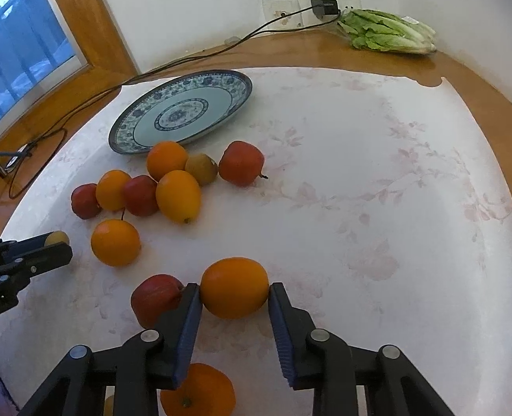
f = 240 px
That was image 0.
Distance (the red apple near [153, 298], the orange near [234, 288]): 4.2 centimeters
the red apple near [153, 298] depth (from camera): 10.7 centimeters
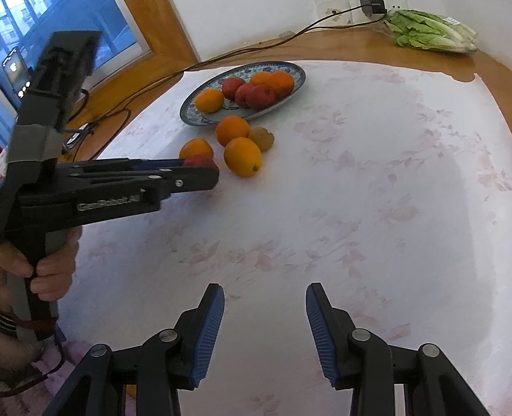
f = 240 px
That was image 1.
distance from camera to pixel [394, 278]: 12.9 centimeters
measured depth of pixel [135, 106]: 50.8 centimeters
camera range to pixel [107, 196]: 10.5 centimeters
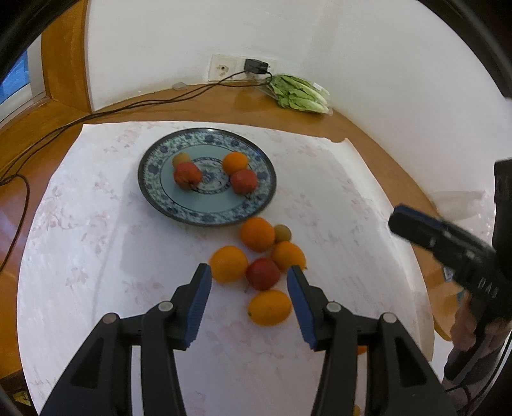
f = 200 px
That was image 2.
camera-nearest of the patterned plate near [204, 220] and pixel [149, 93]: the patterned plate near [204, 220]
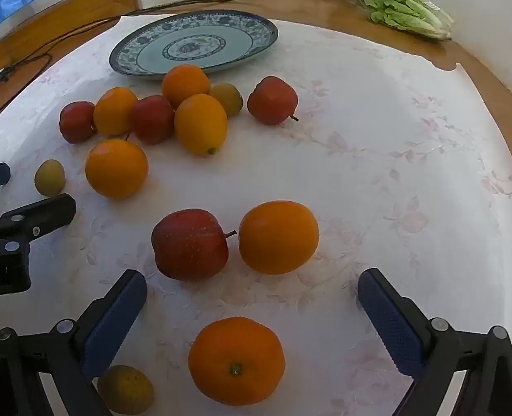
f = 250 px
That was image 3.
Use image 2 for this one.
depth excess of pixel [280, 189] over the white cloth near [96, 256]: 11.7 centimeters
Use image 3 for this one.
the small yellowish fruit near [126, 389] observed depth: 7.4 centimeters
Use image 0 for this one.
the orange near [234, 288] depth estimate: 10.6 centimeters
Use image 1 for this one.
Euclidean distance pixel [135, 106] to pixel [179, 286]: 51.6 centimeters
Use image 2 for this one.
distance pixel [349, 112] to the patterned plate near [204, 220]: 69.3 centimeters
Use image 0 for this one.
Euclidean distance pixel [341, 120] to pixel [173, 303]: 20.6 centimeters
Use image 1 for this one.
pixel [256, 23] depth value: 48.6 centimeters
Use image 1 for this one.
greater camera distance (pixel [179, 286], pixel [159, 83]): pixel [159, 83]
